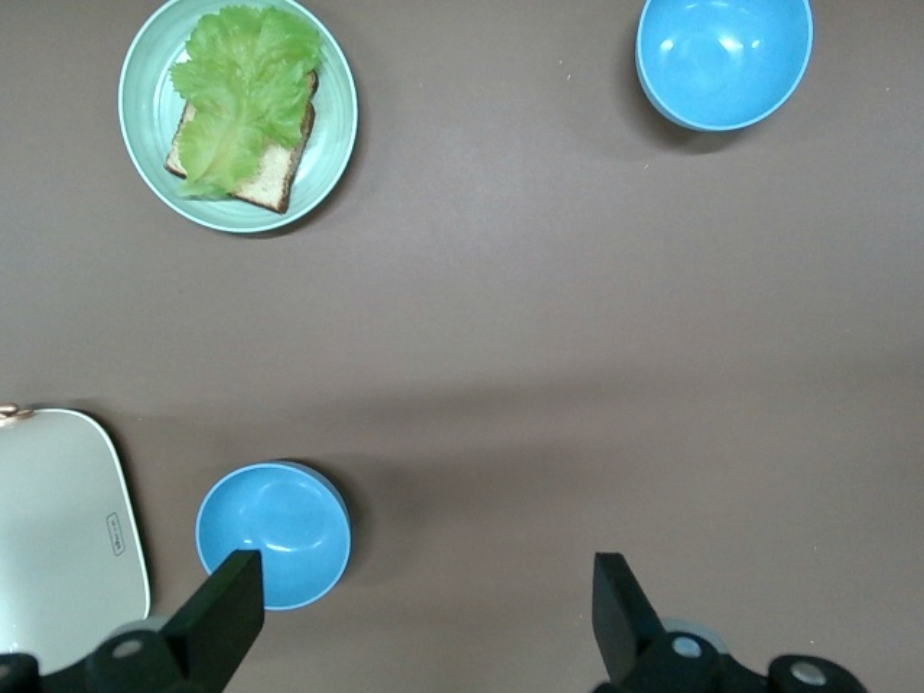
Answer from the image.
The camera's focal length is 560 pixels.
| end effector lateral offset to the blue bowl seen at (280, 508) | left by 16.6 cm |
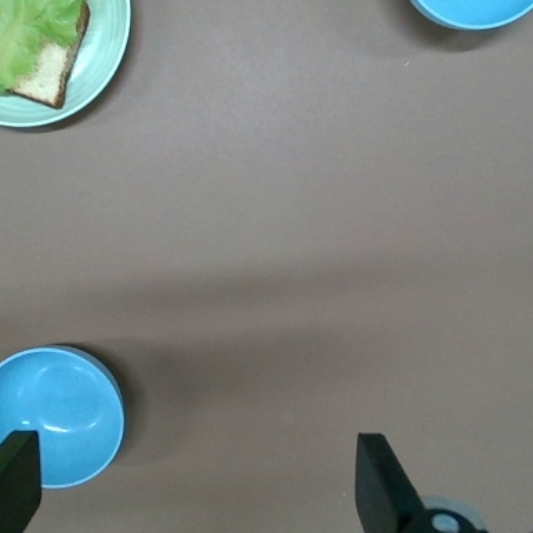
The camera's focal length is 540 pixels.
| end effector lateral offset to the blue bowl seen at (57, 391) | left by 16.6 cm |
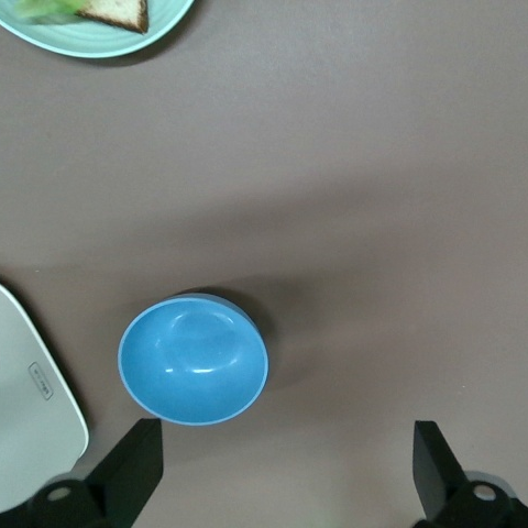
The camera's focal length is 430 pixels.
| end effector lateral offset to the green plate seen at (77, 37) | left by 18.0 cm |
